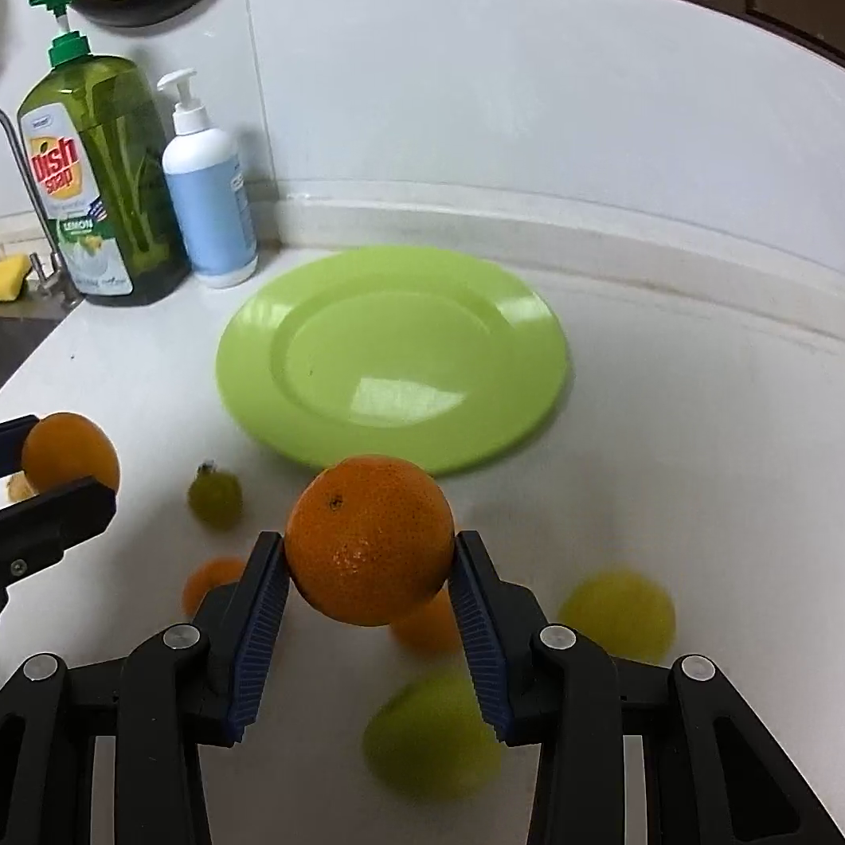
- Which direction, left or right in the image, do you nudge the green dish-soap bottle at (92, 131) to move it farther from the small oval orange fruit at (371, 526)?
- Left
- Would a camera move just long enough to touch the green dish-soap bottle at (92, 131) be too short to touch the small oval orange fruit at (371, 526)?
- No
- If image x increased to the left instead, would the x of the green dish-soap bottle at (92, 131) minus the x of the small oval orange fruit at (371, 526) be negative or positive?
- Positive
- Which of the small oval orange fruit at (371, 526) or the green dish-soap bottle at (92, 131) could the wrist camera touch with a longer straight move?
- The green dish-soap bottle
